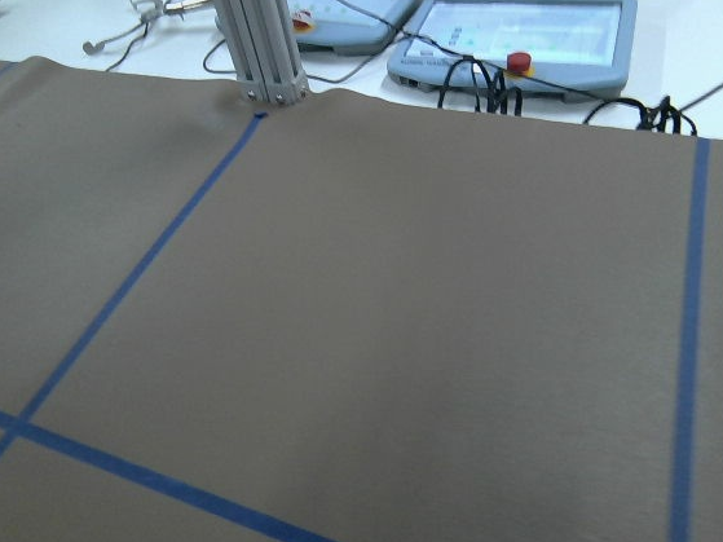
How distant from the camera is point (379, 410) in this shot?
0.369m

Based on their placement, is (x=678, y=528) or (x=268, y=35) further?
(x=268, y=35)

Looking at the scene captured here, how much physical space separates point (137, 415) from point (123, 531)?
7.3 centimetres

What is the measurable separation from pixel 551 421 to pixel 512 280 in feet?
0.357

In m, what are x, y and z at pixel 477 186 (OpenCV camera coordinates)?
(0.096, -0.070, 0.491)

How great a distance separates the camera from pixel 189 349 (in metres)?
0.421

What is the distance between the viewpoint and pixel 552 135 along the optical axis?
0.521m

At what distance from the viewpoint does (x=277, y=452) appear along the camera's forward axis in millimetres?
361

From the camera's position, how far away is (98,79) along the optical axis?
2.294 feet

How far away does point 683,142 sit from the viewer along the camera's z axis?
0.491 meters

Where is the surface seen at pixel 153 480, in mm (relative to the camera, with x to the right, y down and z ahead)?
(-123, 124, 360)

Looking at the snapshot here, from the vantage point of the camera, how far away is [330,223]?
48.6 cm

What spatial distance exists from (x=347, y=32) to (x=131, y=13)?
0.468 meters

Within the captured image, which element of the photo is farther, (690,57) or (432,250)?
(690,57)

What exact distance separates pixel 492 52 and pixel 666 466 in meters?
0.588

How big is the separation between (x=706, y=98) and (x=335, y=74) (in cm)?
47.2

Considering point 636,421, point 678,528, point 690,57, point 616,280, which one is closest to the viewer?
point 678,528

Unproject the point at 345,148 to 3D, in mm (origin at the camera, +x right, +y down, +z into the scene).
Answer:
(-14, -114, 549)

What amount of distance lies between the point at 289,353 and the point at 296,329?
0.79 inches

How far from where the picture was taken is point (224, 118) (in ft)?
1.995

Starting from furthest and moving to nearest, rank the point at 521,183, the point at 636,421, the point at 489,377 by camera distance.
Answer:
1. the point at 521,183
2. the point at 489,377
3. the point at 636,421

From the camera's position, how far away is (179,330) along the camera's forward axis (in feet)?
1.422

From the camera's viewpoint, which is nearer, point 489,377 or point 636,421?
point 636,421
